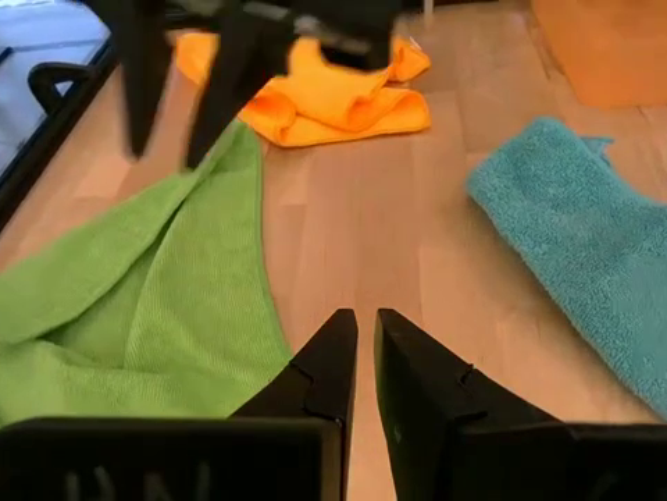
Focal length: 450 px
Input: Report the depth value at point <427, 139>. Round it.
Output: It's 42 centimeters away.
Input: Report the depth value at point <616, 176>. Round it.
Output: It's 34 centimeters away.
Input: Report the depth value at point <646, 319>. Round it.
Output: It's 27 centimeters away.
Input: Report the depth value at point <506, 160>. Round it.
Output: It's 35 centimeters away.
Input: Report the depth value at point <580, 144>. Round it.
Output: It's 34 centimeters away.
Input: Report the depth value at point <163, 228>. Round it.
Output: It's 37 centimeters away.
